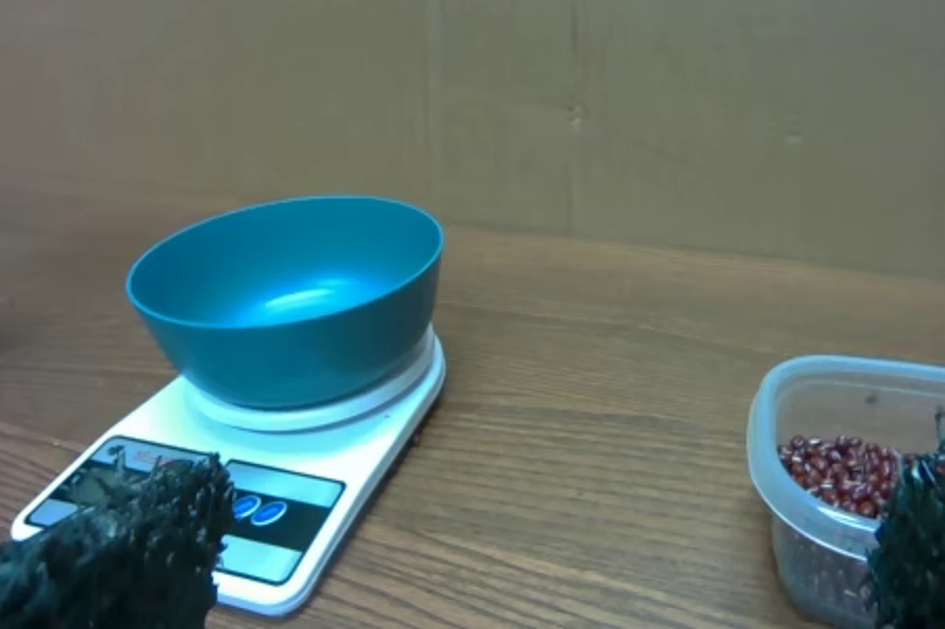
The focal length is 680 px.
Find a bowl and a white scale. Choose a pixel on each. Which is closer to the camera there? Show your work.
Bowl: at (285, 293), depth ≈ 44.8 cm
White scale: at (308, 458), depth ≈ 34.2 cm
Compare the depths: 34.2 < 44.8
Answer: white scale
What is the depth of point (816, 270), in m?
0.594
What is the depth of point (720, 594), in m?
0.297
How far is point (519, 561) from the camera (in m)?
0.314
